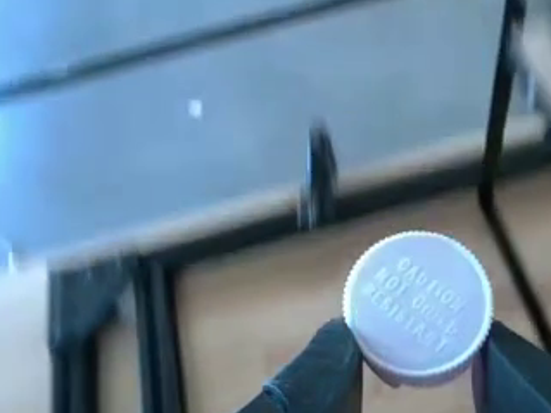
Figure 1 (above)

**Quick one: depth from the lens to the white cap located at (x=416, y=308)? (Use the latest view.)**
around 9.7 cm

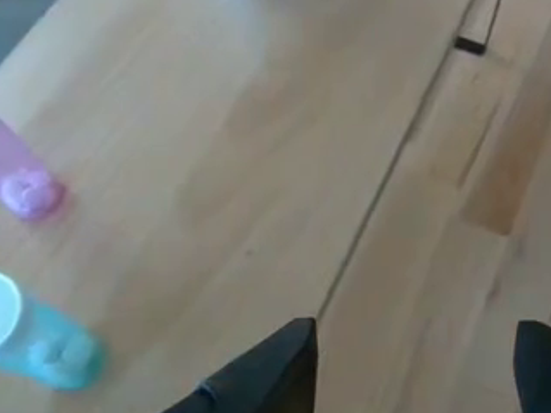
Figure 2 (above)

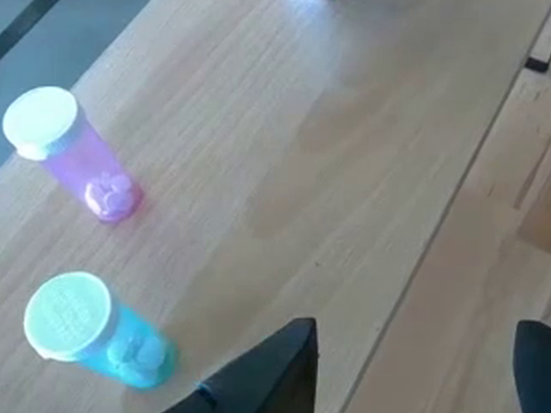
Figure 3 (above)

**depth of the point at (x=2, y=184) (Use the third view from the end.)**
around 179.0 cm

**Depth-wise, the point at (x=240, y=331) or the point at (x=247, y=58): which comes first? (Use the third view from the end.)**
the point at (x=240, y=331)

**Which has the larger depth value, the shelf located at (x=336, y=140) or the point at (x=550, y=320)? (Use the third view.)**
the point at (x=550, y=320)

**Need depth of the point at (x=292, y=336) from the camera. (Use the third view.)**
around 9.6 cm

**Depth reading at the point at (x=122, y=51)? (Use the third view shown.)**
around 31.0 cm

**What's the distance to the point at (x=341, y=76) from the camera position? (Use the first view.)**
around 167.8 cm

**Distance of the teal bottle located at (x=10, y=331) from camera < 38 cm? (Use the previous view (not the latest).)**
yes

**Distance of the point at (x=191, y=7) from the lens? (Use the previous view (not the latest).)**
around 30.3 cm

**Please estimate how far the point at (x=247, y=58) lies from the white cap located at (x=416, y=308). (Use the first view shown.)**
around 179.5 cm

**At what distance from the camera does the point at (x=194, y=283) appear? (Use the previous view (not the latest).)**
around 23.4 cm

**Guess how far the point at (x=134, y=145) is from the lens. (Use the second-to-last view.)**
around 26.9 cm

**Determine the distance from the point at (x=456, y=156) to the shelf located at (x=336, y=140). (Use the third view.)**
around 5.6 cm

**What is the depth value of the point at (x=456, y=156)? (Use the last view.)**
around 24.6 cm

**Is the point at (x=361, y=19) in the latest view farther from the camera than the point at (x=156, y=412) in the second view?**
yes

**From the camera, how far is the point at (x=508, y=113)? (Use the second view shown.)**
around 41.9 cm

